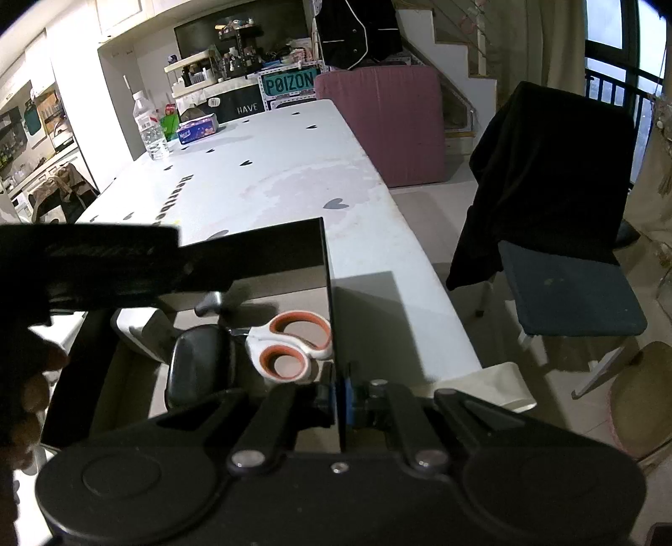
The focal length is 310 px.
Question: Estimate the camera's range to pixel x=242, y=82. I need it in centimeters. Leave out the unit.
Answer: 156.0

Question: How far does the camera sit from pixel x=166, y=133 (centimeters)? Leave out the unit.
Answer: 185.6

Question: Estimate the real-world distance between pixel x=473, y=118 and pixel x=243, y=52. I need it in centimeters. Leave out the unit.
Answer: 159.9

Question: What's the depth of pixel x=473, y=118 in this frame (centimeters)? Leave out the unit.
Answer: 180.1

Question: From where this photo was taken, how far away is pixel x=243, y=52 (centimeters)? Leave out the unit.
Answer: 146.8

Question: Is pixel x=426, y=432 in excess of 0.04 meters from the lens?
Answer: Yes.

